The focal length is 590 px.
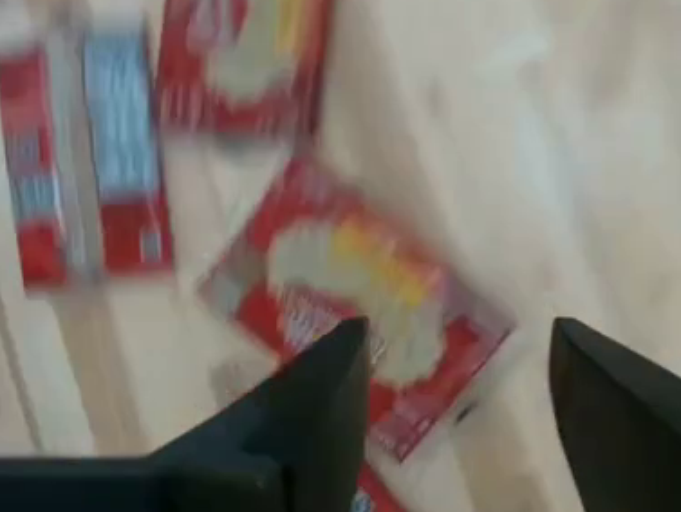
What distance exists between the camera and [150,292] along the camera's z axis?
0.390 metres

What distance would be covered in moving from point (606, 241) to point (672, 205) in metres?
0.041

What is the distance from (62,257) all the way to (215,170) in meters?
0.122

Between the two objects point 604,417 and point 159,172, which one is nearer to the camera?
point 604,417

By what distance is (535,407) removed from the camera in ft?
1.070

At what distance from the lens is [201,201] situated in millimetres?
380

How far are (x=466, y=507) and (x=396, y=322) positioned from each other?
0.377 feet

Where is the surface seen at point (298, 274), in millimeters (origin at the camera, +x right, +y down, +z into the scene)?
(-24, 11, 362)

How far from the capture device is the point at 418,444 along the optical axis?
34.4 centimetres

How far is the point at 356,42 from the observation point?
0.352m

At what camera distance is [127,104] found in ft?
1.286

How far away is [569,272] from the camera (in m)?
0.320

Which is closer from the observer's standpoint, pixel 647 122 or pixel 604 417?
pixel 604 417

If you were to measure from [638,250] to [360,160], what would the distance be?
169 mm

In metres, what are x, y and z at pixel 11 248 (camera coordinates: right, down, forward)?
(-0.221, -0.005, 0.418)

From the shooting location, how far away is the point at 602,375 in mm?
79
